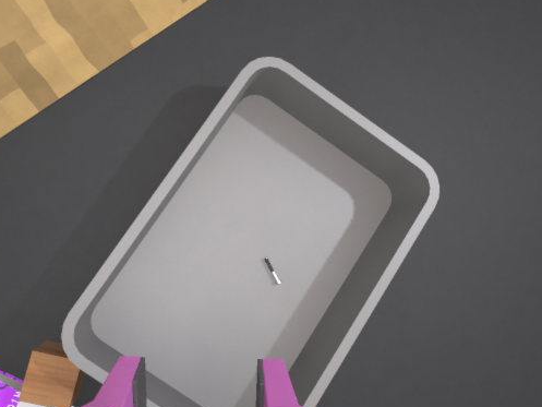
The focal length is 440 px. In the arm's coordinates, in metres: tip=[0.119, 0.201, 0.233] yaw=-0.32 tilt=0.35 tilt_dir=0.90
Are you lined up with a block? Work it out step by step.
Block: at (51, 378)
Going straight down, the gripper lands at: (189, 320)
Offset right in the image ≈ -0.082 m
Offset up in the image ≈ -0.029 m
Image right, in the arm's axes = (cos(yaw), sin(yaw)) = (cos(-0.32), sin(-0.32)) = (0.949, -0.315)
Image up, in the arm's axes = (-sin(yaw), cos(yaw)) = (0.315, 0.949)
Move = offset right × image right + offset up × image up = -0.082 × (0.949, -0.315) + (-0.029) × (0.315, 0.949) = (-0.087, -0.002) m
New position = tip + move = (0.119, 0.201) + (-0.087, -0.002) = (0.032, 0.199) m
Distance to move = √((-0.087)² + (-0.002)²) = 0.087 m
Lined up (within 0.02 m)? 0.087 ≥ 0.02, so no
